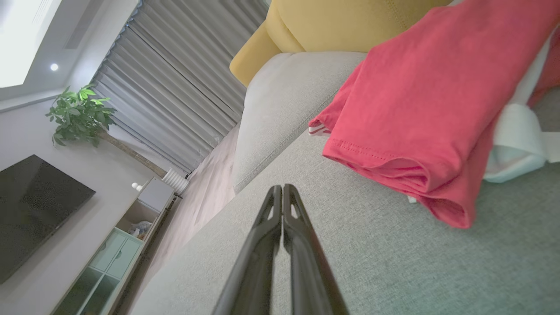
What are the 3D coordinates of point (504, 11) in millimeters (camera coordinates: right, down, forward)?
(164, -120, 145)

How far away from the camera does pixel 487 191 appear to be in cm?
12.9

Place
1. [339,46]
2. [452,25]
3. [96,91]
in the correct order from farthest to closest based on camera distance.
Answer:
[96,91]
[339,46]
[452,25]

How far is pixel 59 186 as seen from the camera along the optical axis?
2.17 metres

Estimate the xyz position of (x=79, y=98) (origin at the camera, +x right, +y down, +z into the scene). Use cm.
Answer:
(-255.9, -98.0, 265.3)

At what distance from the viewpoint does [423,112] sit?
0.14 m

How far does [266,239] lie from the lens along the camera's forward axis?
74 mm

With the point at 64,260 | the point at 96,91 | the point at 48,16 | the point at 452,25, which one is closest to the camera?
the point at 452,25

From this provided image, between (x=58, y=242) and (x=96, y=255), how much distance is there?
0.49 m

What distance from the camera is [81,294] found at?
1689 mm

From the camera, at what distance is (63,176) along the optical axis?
226.6 centimetres

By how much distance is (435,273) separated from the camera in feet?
0.41

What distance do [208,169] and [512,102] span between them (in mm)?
3113

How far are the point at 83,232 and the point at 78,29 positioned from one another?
8.536ft

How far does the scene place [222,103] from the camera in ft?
11.65

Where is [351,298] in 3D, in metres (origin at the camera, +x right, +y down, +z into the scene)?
(0.050, 0.086, 0.149)

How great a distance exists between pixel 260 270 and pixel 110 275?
2.42m

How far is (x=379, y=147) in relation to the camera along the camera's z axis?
15.8 cm

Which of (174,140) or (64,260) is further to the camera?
(174,140)

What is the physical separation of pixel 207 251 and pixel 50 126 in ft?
12.00

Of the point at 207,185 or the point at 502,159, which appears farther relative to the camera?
the point at 207,185

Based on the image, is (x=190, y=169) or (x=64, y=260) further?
(x=190, y=169)

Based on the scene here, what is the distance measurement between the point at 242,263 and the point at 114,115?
4459 mm
